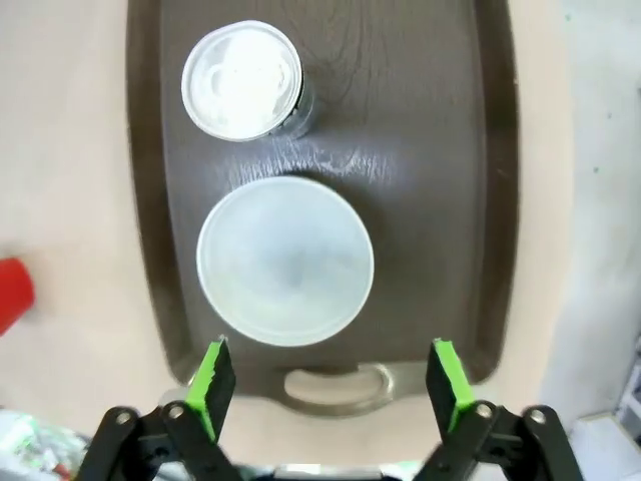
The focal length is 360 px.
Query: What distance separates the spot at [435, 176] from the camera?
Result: 26.1 centimeters.
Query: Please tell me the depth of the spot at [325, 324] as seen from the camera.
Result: 24.4 centimeters.
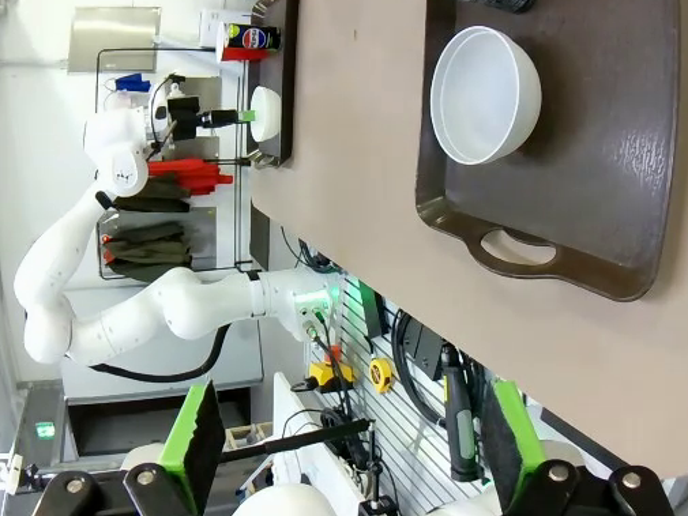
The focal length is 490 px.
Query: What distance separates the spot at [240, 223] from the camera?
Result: 449.2 centimeters.
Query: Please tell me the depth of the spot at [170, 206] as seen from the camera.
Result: 401.9 centimeters.
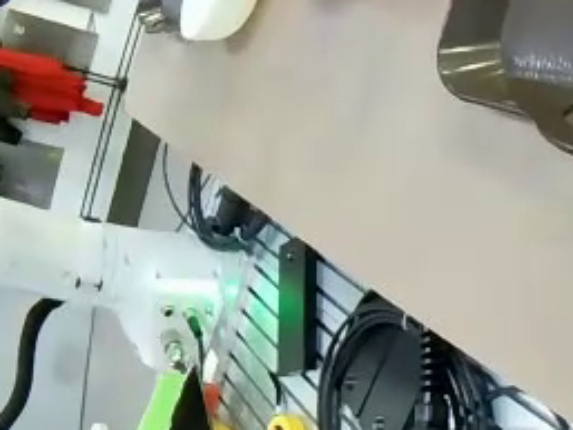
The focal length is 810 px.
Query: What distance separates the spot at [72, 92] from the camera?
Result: 402.5 centimeters.
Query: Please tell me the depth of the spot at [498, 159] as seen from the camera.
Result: 40.3 centimeters.
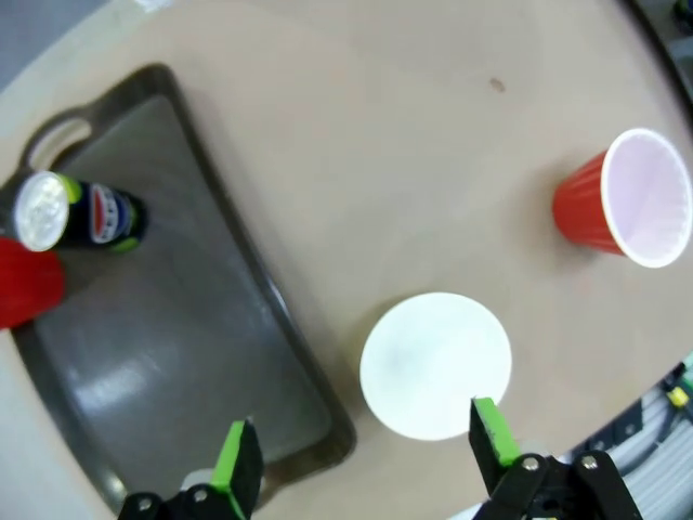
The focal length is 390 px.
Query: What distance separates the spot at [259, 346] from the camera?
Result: 32.1 centimeters.
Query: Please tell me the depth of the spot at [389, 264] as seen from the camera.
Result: 32.2 centimeters.
